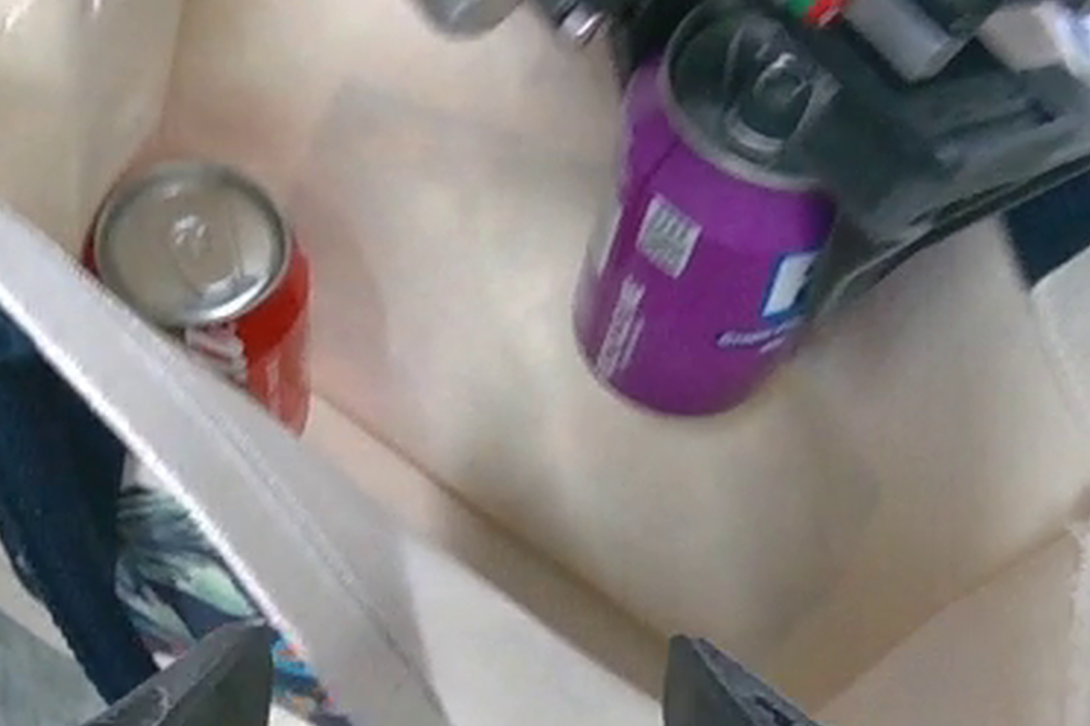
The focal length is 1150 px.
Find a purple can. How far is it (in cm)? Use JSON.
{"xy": [692, 291], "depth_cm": 27.2}
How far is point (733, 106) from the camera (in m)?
0.244
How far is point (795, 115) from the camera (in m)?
0.241
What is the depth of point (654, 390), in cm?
31.7
